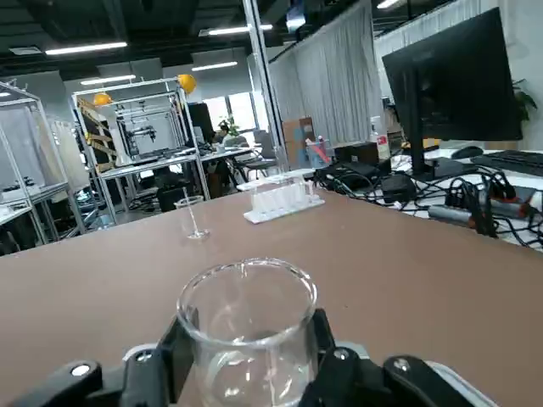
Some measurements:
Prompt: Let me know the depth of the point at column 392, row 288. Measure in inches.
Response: 17.7 in.

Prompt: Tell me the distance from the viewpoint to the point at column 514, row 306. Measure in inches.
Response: 14.5 in.

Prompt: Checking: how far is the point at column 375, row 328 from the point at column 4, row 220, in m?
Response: 2.524 m.

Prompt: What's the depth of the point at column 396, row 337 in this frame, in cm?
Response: 35.7 cm.

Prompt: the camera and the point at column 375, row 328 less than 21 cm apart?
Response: No.

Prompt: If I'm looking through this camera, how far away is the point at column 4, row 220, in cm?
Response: 209.9 cm.

